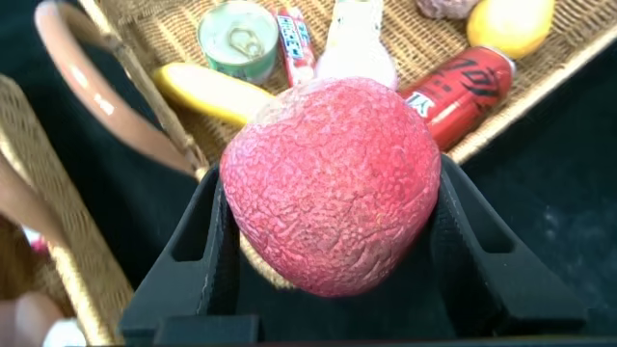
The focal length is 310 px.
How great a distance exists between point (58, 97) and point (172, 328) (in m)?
0.290

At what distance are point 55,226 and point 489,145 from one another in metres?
0.317

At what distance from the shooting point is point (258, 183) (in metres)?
0.085

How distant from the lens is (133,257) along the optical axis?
0.728 ft

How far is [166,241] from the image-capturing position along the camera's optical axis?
229 millimetres

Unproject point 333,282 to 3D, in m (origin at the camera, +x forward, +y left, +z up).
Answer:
(0.088, -0.009, -0.031)

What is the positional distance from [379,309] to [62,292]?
219 mm

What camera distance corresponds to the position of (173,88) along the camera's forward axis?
0.762 ft

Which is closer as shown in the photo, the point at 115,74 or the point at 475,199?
the point at 475,199

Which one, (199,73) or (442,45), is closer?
(199,73)

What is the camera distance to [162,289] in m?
0.072

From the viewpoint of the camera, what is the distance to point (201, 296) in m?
0.071

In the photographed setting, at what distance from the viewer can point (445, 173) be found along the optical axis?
10.3 centimetres

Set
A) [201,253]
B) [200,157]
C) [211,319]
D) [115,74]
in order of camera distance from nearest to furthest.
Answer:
[211,319] < [201,253] < [200,157] < [115,74]

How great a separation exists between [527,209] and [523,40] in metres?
0.138

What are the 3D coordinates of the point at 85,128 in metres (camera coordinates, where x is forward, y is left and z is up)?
(0.256, 0.180, 0.036)

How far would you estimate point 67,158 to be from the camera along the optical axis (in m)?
0.245

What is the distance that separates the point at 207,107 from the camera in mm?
233

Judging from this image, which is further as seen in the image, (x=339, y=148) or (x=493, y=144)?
(x=493, y=144)

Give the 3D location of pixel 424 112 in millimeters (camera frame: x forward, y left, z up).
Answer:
(209, -82, 40)

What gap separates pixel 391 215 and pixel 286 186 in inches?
1.14

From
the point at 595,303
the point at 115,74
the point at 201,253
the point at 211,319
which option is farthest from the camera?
the point at 115,74

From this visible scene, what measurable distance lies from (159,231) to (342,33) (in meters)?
0.206
